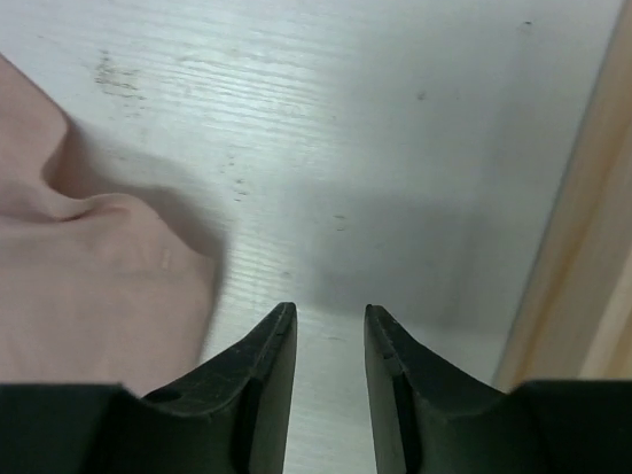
1. In three-dimensional space, how far apart are point (235,105) and point (532,273)?
(A) 124 mm
(B) 263 mm
(A)
2. Measure the straight-line distance from point (327,350) to point (351,331). (in millimetres)
13 mm
3. What's the camera's distance to point (484,191)?
(A) 160 mm
(B) 233 mm
(A)
